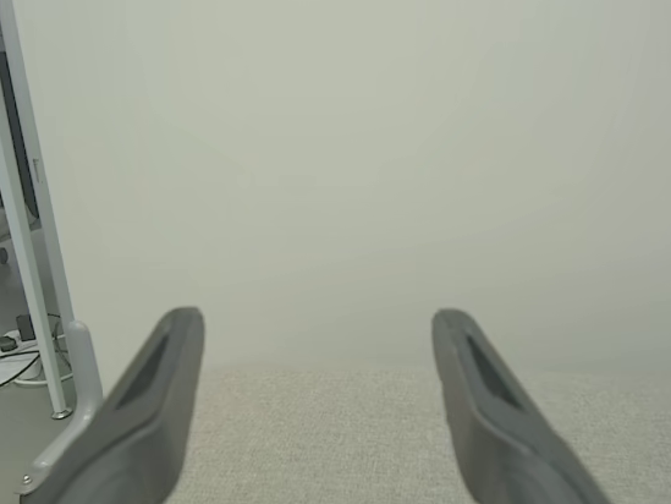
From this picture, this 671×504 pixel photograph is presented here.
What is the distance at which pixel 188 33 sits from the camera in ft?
2.54

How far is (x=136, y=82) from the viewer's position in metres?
0.81

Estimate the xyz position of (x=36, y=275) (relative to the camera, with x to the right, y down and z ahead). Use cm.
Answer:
(-53.2, 4.2, 106.3)

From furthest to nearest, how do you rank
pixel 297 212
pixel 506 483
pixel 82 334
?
pixel 82 334
pixel 297 212
pixel 506 483

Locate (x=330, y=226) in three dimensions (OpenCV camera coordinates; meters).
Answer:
(-0.004, -0.034, 0.799)

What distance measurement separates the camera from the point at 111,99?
2.720 feet

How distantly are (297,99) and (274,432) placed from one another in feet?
1.52

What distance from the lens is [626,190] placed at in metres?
0.69

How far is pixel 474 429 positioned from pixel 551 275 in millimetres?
709

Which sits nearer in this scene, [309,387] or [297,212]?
[309,387]

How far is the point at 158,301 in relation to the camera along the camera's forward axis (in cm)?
90.5

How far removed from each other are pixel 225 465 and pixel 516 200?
1.607 feet

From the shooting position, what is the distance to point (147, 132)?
32.66 inches

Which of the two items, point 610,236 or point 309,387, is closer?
point 309,387

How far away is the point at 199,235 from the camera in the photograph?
85.5 cm

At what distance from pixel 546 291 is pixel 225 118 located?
1.545ft

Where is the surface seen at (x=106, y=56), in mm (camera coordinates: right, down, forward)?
(-305, -262, 813)

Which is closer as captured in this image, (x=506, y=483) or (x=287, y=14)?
(x=506, y=483)

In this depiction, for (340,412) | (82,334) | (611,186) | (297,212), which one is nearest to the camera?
(340,412)

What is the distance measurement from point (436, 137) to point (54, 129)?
54.7 cm

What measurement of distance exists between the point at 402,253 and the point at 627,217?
27.2 cm

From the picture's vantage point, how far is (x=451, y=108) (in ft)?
2.35

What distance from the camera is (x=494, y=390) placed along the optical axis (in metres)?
0.09
